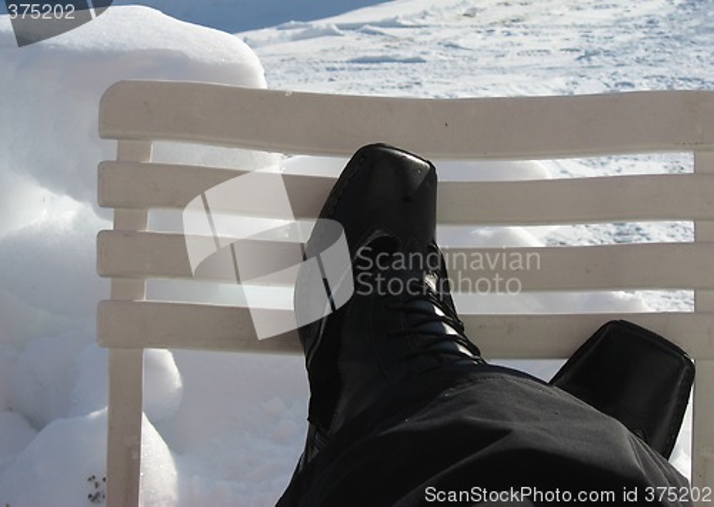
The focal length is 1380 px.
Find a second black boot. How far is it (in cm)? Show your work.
Location: (381, 296)
Edge pixels: (299, 470), (401, 150)
Size in the image = sqrt((401 - 299)^2 + (470 - 150)^2) = 336 px
Real size ≈ 27.0 cm
Distance = focal length * real size / size in the image = 1380 * 27.0 / 336 = 110.9 cm
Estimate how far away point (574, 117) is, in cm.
113.4
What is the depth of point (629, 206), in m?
1.134
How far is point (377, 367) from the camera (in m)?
1.047
